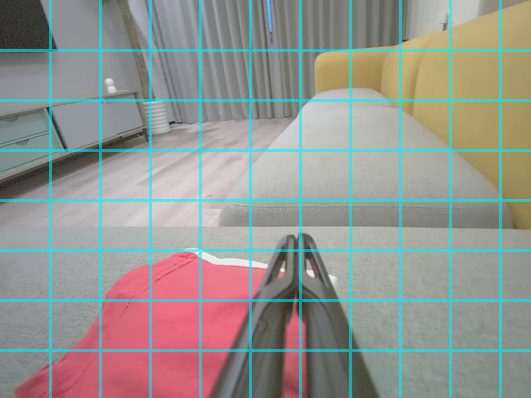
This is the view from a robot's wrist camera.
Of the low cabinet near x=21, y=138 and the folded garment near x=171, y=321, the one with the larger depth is the low cabinet.
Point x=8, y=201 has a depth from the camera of 180 centimeters.
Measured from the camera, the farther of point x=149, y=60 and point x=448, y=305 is point x=149, y=60.
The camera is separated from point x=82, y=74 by 261 centimeters.
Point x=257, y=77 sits 344 centimeters from the camera.
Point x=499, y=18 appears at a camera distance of 62 centimeters.
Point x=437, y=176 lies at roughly 50 centimeters from the camera.
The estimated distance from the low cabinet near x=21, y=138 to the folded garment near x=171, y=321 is 229 centimeters.
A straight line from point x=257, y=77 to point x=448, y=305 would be 359 centimeters long.
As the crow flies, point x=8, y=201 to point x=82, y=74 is 137 centimeters.
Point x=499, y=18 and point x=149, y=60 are 360 centimeters apart.
